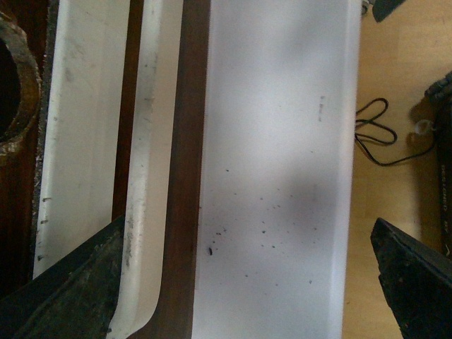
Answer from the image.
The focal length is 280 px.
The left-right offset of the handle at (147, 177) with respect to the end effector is 3.5 centimetres left.
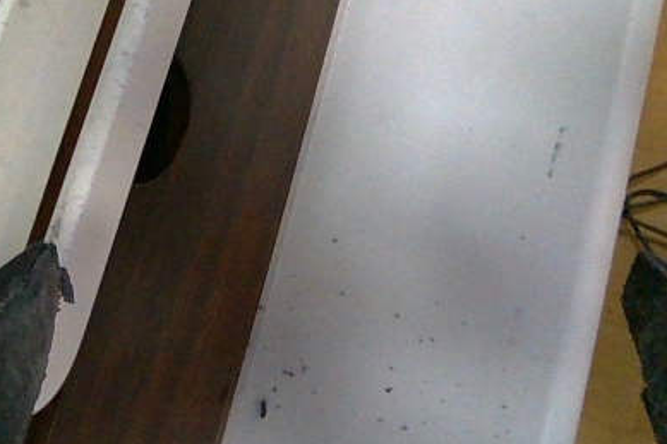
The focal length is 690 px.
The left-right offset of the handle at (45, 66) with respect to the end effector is 6.0 centimetres left.
